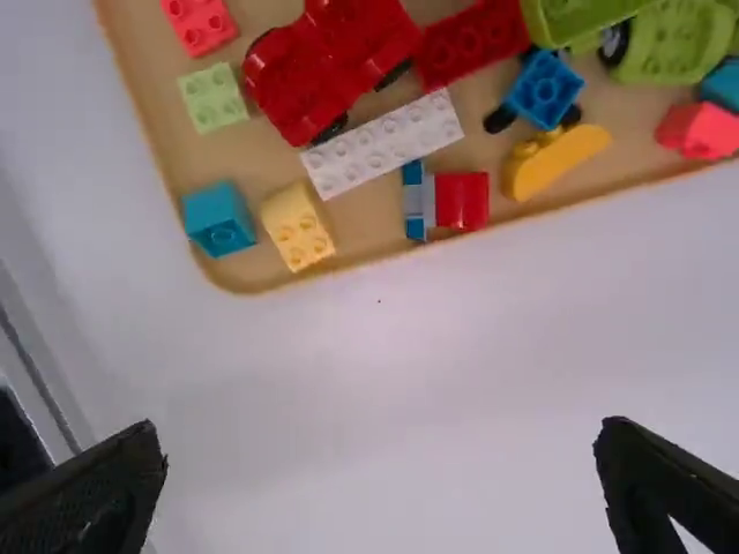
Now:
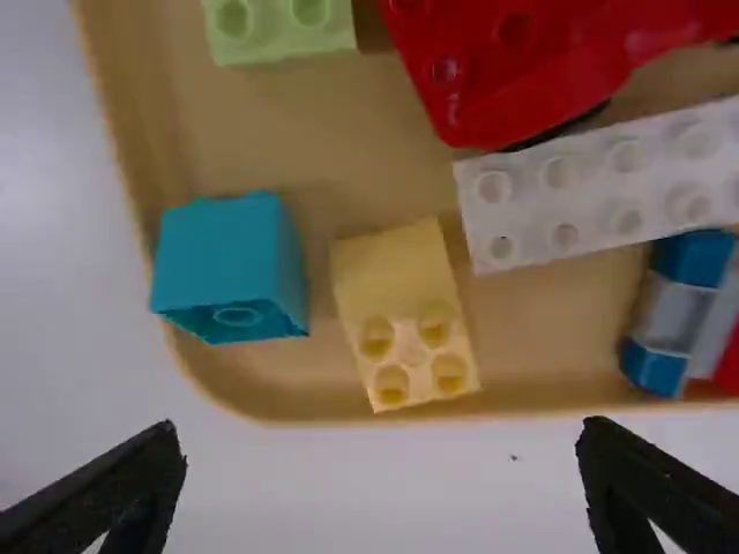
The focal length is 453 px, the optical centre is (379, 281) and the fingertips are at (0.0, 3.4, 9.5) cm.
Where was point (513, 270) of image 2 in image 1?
[337, 196]
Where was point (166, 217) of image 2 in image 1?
[184, 197]
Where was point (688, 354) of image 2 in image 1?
[422, 216]
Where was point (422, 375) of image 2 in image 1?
[307, 248]
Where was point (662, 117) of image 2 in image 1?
[378, 119]
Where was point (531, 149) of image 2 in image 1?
[327, 142]
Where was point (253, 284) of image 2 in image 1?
[227, 213]
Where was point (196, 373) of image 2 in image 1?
[210, 275]
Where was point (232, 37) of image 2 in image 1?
[203, 124]
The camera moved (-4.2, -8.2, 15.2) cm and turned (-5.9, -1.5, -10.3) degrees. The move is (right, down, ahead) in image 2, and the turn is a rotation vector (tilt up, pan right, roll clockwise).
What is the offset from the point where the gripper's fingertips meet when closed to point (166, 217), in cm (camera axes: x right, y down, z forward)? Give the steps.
Match in image 1: (184, 197)
Lens distortion: small
Without the rotation = (184, 197) rotated by (5.9, 1.5, 10.3) degrees = (215, 116)
Parallax in y = 116 - 217 = -101 px
Pixels from centre = 116 - 281 = -165 px
Depth = (focal length × move down - pixels from centre × move ahead) / parallax = (453 × (-8.2) - (-165) × 15.2) / (-101) = (-3714.6 - (-2508)) / (-101) = -1206.6 / (-101) = 11.9 cm
Right of the camera = (x - centre x) × depth / focal length = (166 - 379) × 11.9 / 453 = -5.6 cm
Down from the camera = (y - centre y) × depth / focal length = (217 - 281) × 11.9 / 453 = -1.7 cm
From the fingertips = (right, down, depth) - fingertips = (-5.6, -1.7, 11.9) - (0.0, 3.4, 9.5) = (-5.6, -5.1, 2.4) cm
Is that point where the fingertips would close? no
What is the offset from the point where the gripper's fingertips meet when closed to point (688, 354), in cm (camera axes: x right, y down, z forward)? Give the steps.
Match in image 1: (422, 216)
Lens distortion: small
Without the rotation = (422, 216) rotated by (5.9, 1.5, 10.3) degrees = (450, 178)
Parallax in x = 450 - 688 = -238 px
Pixels from centre = 450 - 379 = 71 px
Depth = (focal length × move right - pixels from centre × move ahead) / parallax = (453 × (-4.2) - 71 × 15.2) / (-238) = (-1902.6 - 1079.2) / (-238) = -2981.8 / (-238) = 12.5 cm
Right of the camera ≈ 8.7 cm
Down from the camera ≈ 2.1 cm
From the fingertips = (right, down, depth) - fingertips = (8.7, 2.1, 12.5) - (0.0, 3.4, 9.5) = (8.7, -1.3, 3.0) cm
Is that point where the fingertips would close? no
